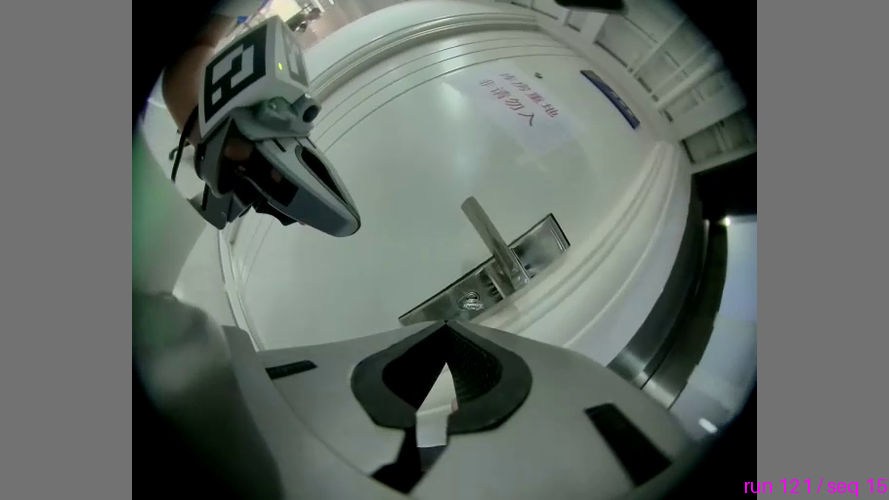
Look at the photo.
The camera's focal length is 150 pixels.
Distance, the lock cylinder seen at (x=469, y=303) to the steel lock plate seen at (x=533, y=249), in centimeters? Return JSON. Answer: {"value_cm": 13.5}
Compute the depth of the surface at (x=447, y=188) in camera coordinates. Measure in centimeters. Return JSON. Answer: {"value_cm": 23.7}
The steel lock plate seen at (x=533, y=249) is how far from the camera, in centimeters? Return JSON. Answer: {"value_cm": 21.8}
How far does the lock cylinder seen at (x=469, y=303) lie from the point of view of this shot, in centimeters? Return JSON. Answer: {"value_cm": 22.4}
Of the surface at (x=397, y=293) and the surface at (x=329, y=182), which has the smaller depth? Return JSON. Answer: {"value": "surface at (x=329, y=182)"}
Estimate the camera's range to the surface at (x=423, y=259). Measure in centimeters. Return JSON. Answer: {"value_cm": 24.1}
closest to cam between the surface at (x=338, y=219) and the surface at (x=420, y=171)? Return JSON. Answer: {"value": "surface at (x=338, y=219)"}
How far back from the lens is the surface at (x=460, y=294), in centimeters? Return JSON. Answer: {"value_cm": 22.6}
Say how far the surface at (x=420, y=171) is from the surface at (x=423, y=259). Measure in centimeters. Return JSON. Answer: {"value_cm": 15.4}
